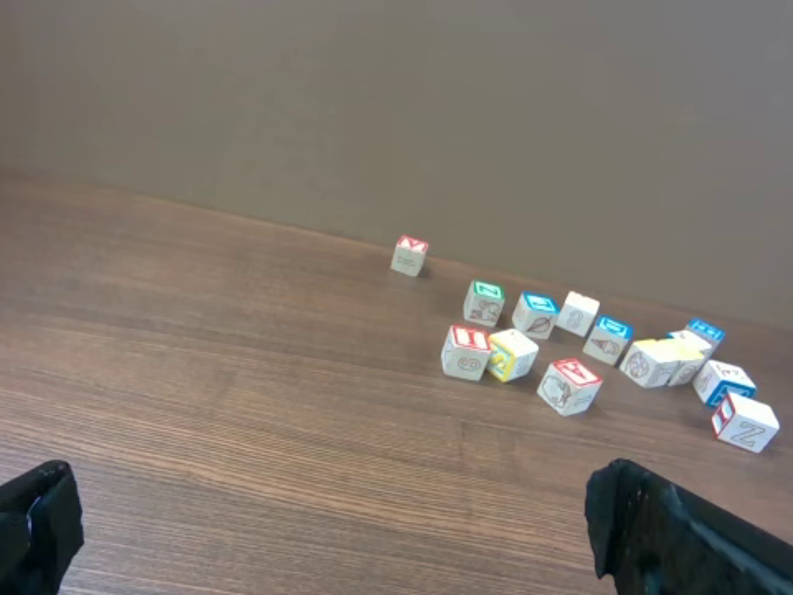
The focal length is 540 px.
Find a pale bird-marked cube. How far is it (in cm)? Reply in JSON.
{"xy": [744, 418], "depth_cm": 41.0}
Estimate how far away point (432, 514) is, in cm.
31.1
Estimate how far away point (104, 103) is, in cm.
58.5
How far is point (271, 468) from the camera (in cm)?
31.7
